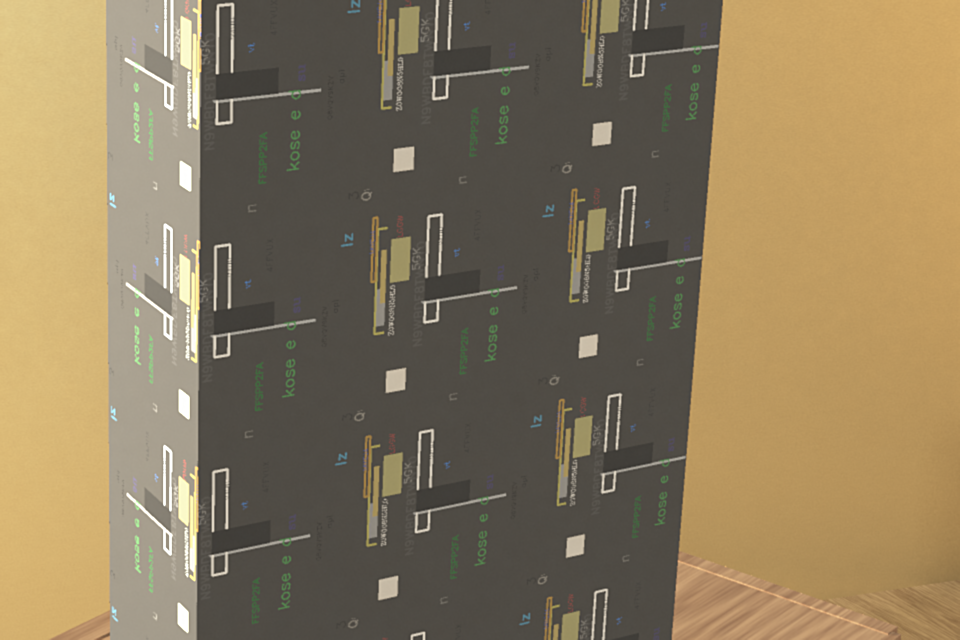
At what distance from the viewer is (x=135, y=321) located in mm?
728

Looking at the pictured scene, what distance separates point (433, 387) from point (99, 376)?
3.017 meters

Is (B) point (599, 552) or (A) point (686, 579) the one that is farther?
(A) point (686, 579)

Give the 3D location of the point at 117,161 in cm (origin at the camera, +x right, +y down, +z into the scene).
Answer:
(-10.4, -4.5, 72.2)

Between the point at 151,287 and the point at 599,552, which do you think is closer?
the point at 151,287

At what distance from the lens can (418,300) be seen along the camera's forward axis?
72.5 cm

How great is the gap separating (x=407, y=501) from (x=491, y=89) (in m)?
0.125

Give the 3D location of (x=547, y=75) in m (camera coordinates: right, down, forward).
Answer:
(0.019, -0.070, 0.723)

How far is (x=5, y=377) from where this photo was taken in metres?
3.650

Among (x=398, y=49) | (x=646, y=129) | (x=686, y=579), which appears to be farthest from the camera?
(x=686, y=579)

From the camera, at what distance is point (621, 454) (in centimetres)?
78.4

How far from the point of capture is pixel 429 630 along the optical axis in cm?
76.7

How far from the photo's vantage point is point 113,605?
2.545 ft

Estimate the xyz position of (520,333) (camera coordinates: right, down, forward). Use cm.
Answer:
(1.2, 0.4, 74.8)

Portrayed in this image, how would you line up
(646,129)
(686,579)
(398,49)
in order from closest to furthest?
(398,49) < (646,129) < (686,579)

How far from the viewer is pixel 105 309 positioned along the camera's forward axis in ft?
12.048

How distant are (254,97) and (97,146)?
295.3cm

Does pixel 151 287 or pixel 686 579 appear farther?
pixel 686 579

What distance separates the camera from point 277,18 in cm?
67.1

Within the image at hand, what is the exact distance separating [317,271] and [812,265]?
3.459 m

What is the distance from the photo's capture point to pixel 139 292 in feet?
2.369

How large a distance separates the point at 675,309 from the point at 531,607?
0.337 ft

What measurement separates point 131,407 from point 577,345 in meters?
0.134
